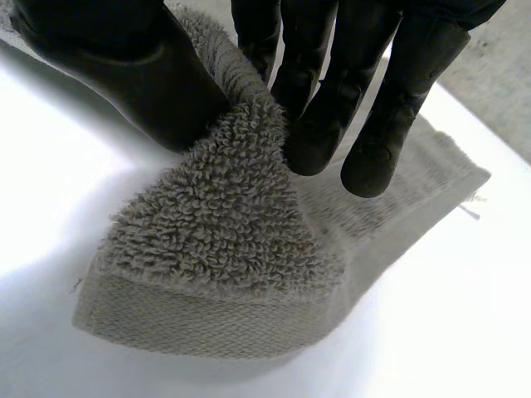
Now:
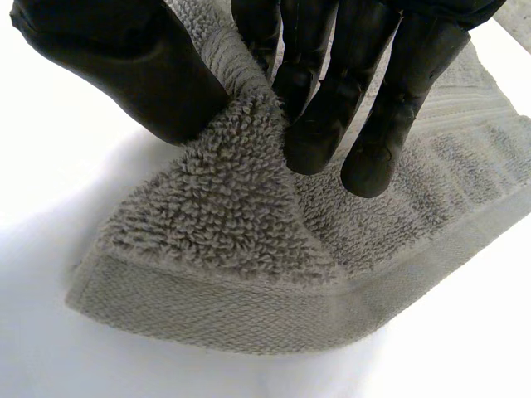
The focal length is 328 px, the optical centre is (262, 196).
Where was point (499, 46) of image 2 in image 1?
[435, 99]
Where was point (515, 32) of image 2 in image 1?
[447, 85]
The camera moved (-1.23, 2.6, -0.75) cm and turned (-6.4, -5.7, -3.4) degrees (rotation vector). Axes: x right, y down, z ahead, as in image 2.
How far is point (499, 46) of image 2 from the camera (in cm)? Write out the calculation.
In image 1: (435, 99)
Lens distortion: small
With the camera's turn undone = (435, 99) rotated by (6.4, 5.7, 3.4) degrees = (495, 63)
Disparity in y = 63 − 46 = 17 px
Pixels from centre = 63 − 196 = -133 px
Depth = (focal length × move down − pixels from centre × move ahead) / disparity = (328 × 2.6 − (-133) × (-0.75)) / 17 = (852.8 − 99.75) / 17 = 753.05 / 17 = 44.3 cm
